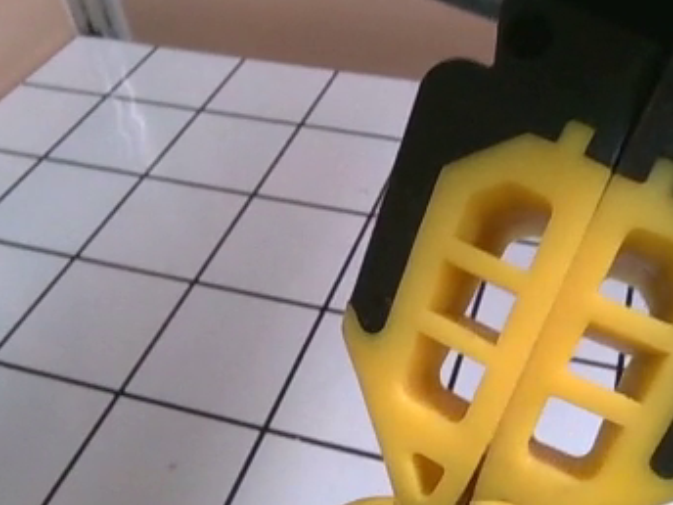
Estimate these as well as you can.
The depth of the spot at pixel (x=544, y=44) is 9.7 centimeters.
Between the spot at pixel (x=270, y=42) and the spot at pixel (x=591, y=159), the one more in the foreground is the spot at pixel (x=591, y=159).
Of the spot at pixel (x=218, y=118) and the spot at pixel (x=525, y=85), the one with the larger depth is the spot at pixel (x=218, y=118).
